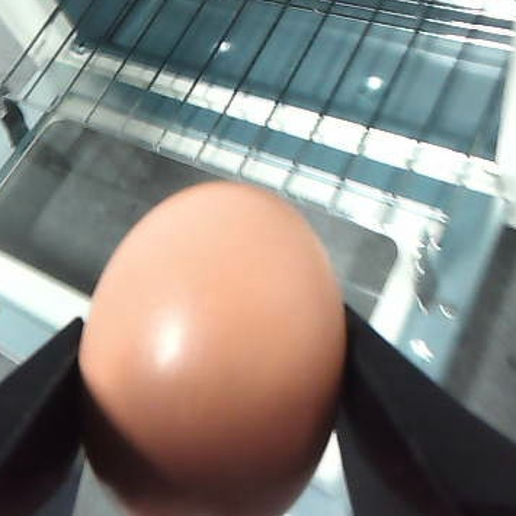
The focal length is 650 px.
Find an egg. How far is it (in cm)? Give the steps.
Pixel: (214, 339)
Opposite edges: (80, 352), (343, 352)
Apparent size = 343 - 80 = 263 px
Actual size ≈ 3.9 cm
Distance from the camera = focal length × actual size / apparent size = 650 × 3.9 / 263 = 9.6 cm
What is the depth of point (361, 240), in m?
0.35
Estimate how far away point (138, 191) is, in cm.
40.2
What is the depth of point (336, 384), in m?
0.10
